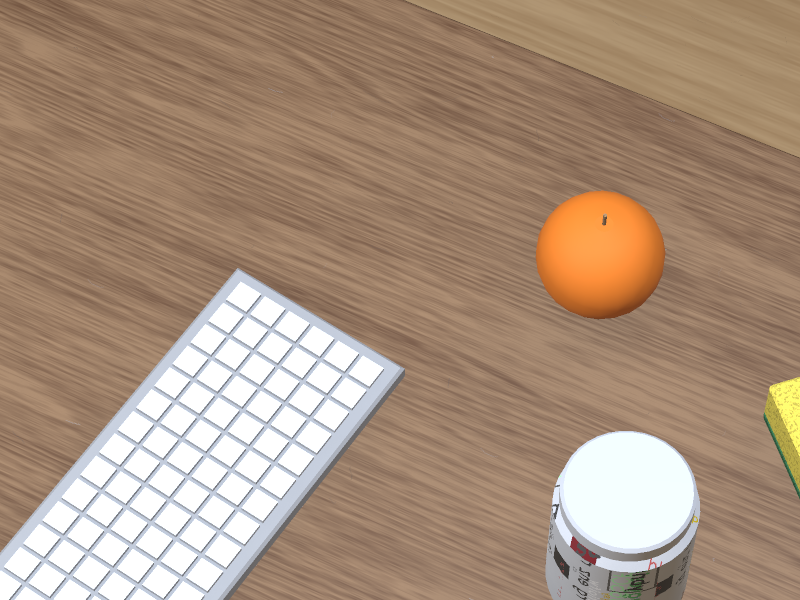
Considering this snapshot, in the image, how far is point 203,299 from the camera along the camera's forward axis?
2004mm

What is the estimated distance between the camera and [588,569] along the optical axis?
1.814 meters

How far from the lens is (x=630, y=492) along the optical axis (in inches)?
71.10

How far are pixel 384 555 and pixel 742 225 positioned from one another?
0.333m

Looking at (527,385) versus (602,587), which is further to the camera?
(527,385)

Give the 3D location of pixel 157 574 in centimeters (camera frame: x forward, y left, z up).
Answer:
(188.7, 14.7, -16.6)

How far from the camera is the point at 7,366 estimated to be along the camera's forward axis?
77.89 inches

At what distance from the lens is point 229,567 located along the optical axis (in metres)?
1.893

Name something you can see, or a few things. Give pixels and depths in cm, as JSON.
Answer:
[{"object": "keyboard", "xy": [203, 457], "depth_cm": 193.1}]

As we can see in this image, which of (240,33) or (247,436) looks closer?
(247,436)

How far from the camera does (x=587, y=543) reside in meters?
1.797

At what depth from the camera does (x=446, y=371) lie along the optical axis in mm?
1978

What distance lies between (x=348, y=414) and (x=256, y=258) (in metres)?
0.137

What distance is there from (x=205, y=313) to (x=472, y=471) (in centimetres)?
19.9

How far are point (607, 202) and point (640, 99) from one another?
150 mm

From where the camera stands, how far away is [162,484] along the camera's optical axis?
6.292 feet

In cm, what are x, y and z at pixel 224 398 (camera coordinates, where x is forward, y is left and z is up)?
(195.2, 11.0, -6.2)
